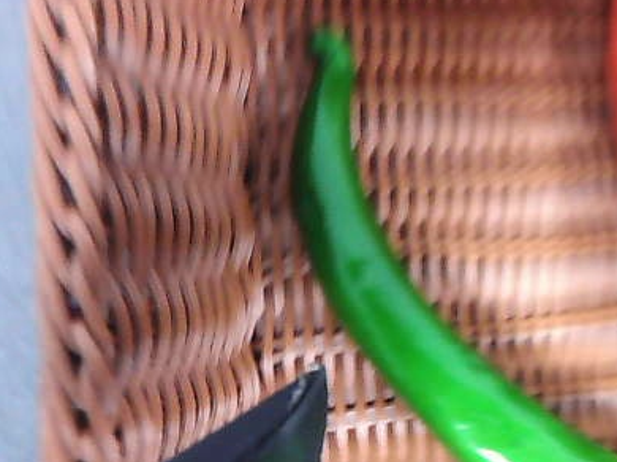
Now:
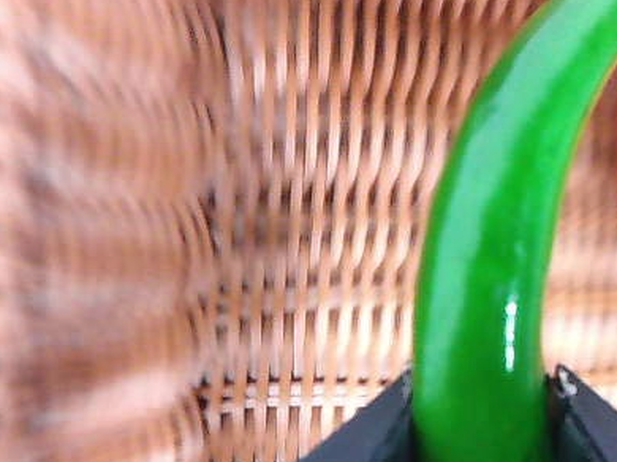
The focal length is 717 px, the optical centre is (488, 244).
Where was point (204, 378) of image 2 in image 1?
[256, 333]
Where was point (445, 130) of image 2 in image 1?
[450, 101]
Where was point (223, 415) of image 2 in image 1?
[276, 364]
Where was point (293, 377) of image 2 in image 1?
[335, 328]
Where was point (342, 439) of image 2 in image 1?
on the gripper
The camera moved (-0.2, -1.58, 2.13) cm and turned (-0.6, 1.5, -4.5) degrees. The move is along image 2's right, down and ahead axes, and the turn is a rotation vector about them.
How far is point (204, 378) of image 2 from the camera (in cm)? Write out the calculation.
Match in image 1: (256, 333)
Lens distortion: small
With the camera's turn undone = (256, 333) rotated by (0.6, -1.5, 4.5) degrees = (229, 307)
Disparity in y = 307 − 378 = -71 px
Pixels from centre = 307 − 244 = 63 px
Depth = (focal length × move down − pixels from centre × move ahead) ÷ disparity = (717 × (-1.58) − 63 × 2.13) ÷ (-71) = (-1132.86 − 134.19) ÷ (-71) = -1267.05 ÷ (-71) = 17.8 cm
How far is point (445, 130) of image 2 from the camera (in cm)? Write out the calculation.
Match in image 1: (450, 101)
Lens distortion: small
With the camera's turn undone = (450, 101) rotated by (0.6, -1.5, 4.5) degrees = (443, 90)
Disparity in y = 90 − 130 = -40 px
Pixels from centre = 90 − 244 = -154 px
Depth = (focal length × move down − pixels from centre × move ahead) ÷ disparity = (717 × (-1.58) − (-154) × 2.13) ÷ (-40) = (-1132.86 − (-328.02)) ÷ (-40) = -804.84 ÷ (-40) = 20.1 cm
